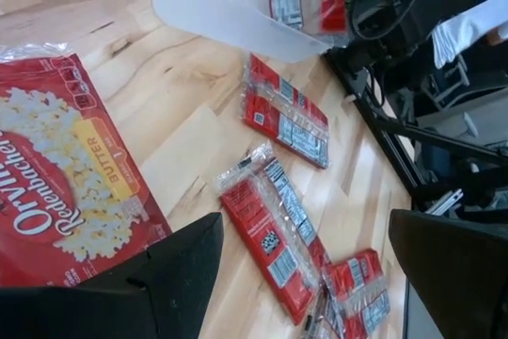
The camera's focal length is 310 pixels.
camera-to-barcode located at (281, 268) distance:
33 centimetres
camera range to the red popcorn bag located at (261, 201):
34 centimetres
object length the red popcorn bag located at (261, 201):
18 centimetres
